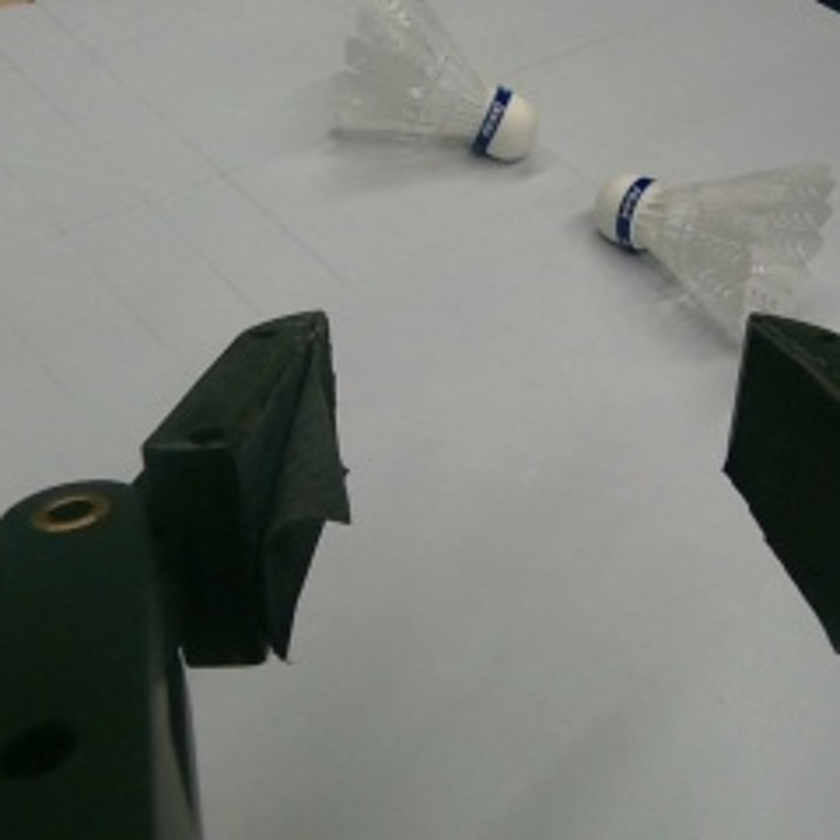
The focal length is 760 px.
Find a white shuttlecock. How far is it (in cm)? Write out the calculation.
Pixel: (411, 89)
Endpoints: (347, 61), (509, 88)
Apparent size = √((509 - 347)² + (88 - 61)²) = 164 px
True size ≈ 6.4 cm
Depth = focal length · true size / apparent size = 760 · 6.4 / 164 = 29.7 cm
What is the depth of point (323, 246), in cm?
26.8
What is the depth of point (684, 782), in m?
0.17
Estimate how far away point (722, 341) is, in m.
0.27
